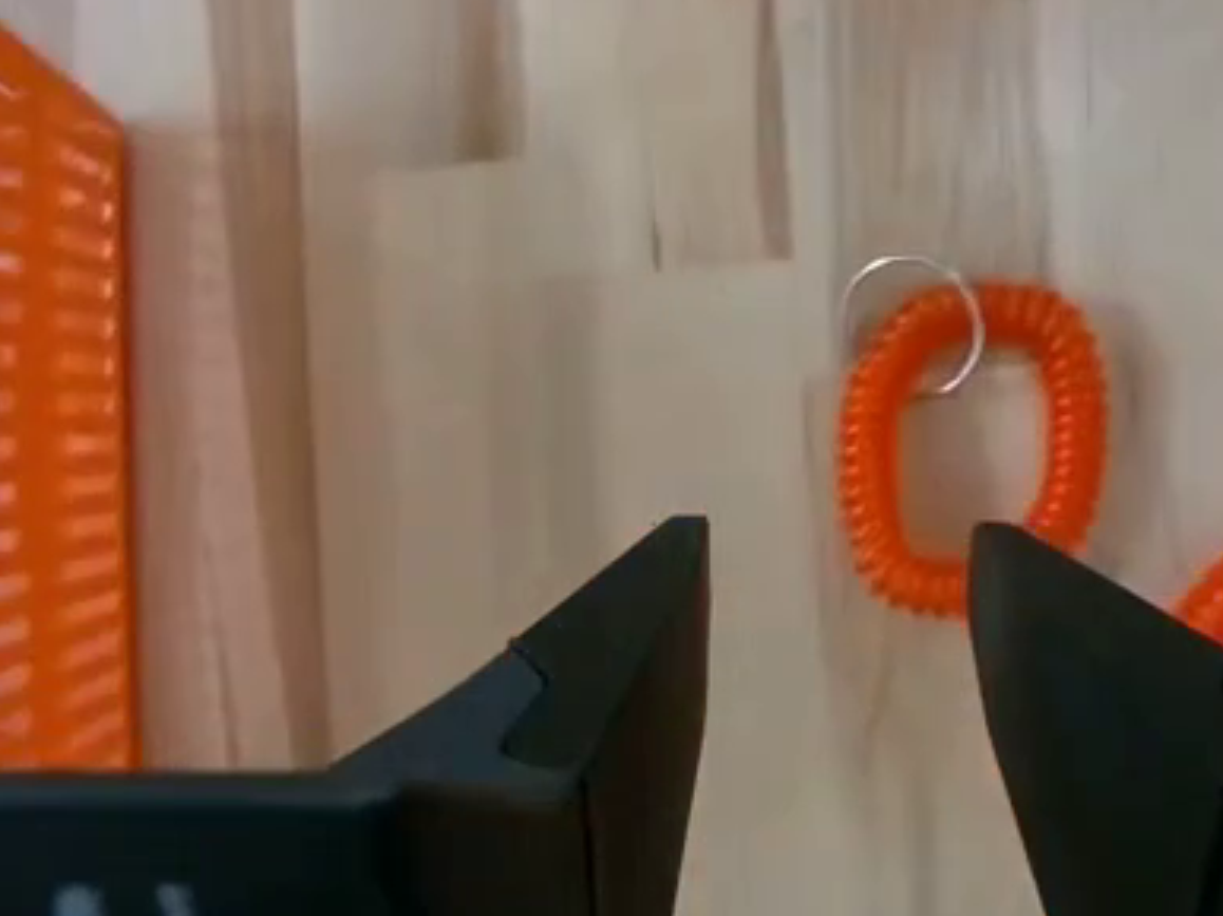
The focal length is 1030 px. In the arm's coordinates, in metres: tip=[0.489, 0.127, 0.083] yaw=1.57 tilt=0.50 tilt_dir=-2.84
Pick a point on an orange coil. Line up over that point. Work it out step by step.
Orange coil: pixel (971, 445)
Going straight down, the gripper lands at: (886, 558)
Error right in the picture ≈ 0.014 m
Error up in the picture ≈ 0.018 m
Picture right, in the arm's axes = (cos(yaw), sin(yaw)) = (cos(1.57), sin(1.57)) = (0.001, 1.000)
Picture up, in the arm's axes = (-sin(yaw), cos(yaw)) = (-1.000, 0.001)
Move = error right × picture right + error up × picture up = 0.014 × (0.001, 1.000) + 0.018 × (-1.000, 0.001) = (-0.018, 0.014) m
Target = tip + move = (0.489, 0.127) + (-0.018, 0.014) = (0.471, 0.141) m
Length of the move = √((-0.018)² + 0.014²) = 0.023 m
Lined up before the move (within 0.02 m)? 0.023 ≥ 0.02, so no
